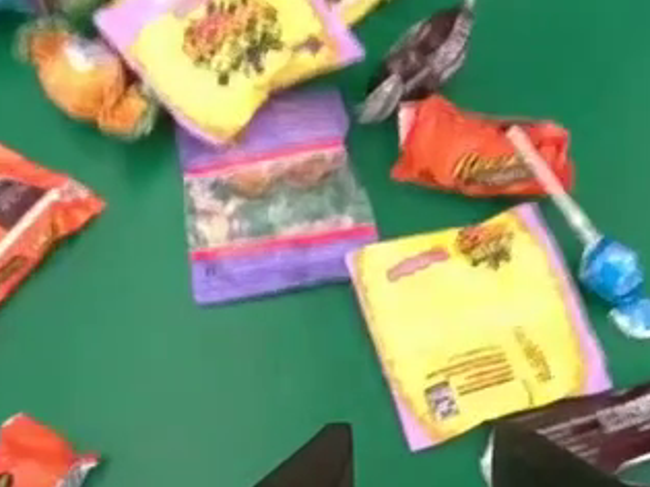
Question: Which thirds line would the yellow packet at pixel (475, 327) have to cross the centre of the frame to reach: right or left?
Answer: Left

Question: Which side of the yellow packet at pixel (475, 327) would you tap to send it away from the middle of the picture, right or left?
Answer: Left

